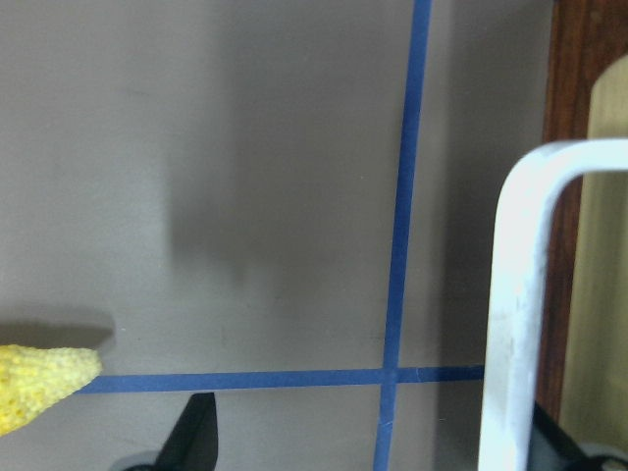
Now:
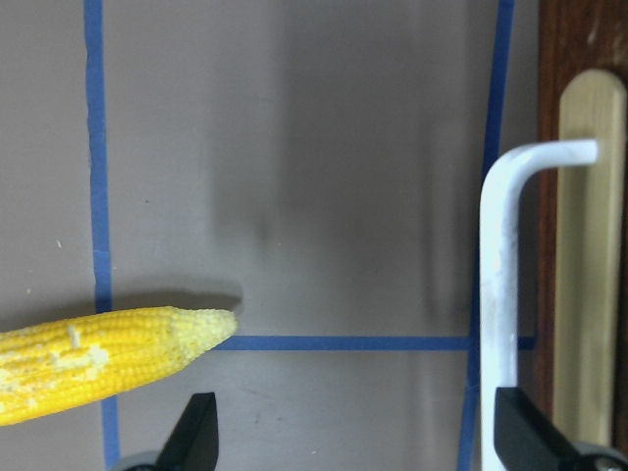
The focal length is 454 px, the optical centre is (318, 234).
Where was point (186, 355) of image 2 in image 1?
[31, 407]
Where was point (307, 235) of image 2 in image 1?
[194, 255]
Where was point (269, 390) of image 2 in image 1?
[150, 437]
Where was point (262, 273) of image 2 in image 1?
[139, 300]
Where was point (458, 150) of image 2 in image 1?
[371, 160]
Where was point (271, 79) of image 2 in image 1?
[147, 68]
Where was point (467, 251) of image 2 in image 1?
[381, 274]
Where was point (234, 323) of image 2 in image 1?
[95, 365]
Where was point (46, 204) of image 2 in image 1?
out of view
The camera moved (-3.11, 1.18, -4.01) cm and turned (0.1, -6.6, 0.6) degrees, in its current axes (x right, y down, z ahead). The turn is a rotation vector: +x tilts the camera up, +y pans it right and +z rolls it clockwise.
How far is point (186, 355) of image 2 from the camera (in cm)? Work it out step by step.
In image 1: (31, 407)
Lens distortion: small
Corrected for the turn = (31, 407) rotated by (-0.1, 6.6, -0.6) degrees = (101, 400)
Parallax in x = 101 - 186 = -85 px
Pixels from centre = 101 - 318 = -217 px
Depth = (focal length * move right - pixels from centre * move ahead) / parallax = (454 * (-3.11) - (-217) * (-4.01)) / (-85) = (-1411.94 - 870.17) / (-85) = -2282.11 / (-85) = 26.8 cm
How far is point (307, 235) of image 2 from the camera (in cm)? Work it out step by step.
In image 1: (194, 255)
Lens distortion: small
Corrected for the turn = (194, 255) rotated by (-0.1, 6.6, -0.6) degrees = (249, 256)
Parallax in x = 249 - 307 = -58 px
Pixels from centre = 249 - 318 = -69 px
Depth = (focal length * move right - pixels from centre * move ahead) / parallax = (454 * (-3.11) - (-69) * (-4.01)) / (-58) = (-1411.94 - 276.69) / (-58) = -1688.63 / (-58) = 29.1 cm
